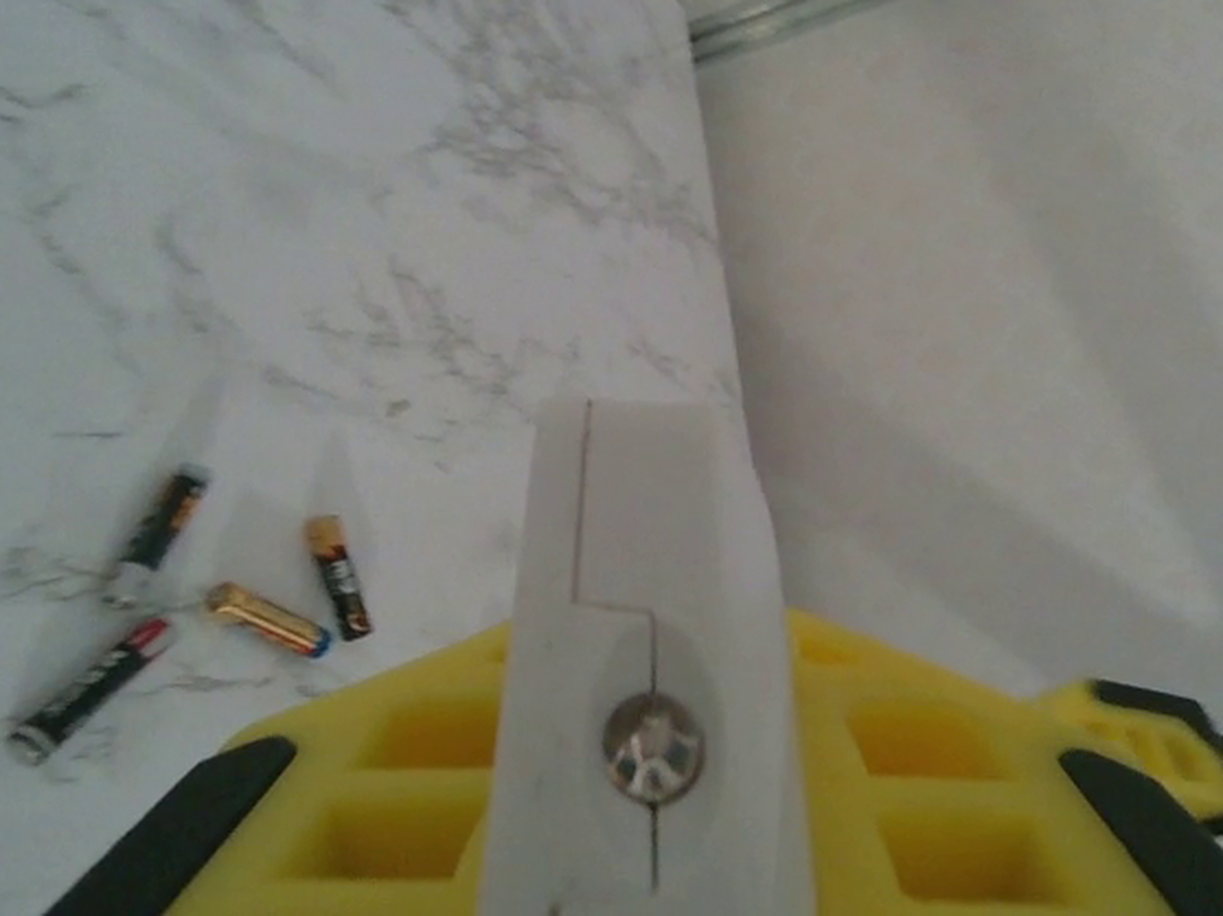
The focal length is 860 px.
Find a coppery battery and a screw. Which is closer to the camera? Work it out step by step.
Coppery battery: pixel (235, 603), depth ≈ 25.1 cm
Screw: pixel (654, 739), depth ≈ 5.1 cm
Depths: 5.1 < 25.1
Closer to the camera: screw
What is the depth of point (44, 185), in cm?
23.1
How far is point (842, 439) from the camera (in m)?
0.748
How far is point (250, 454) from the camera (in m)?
0.275
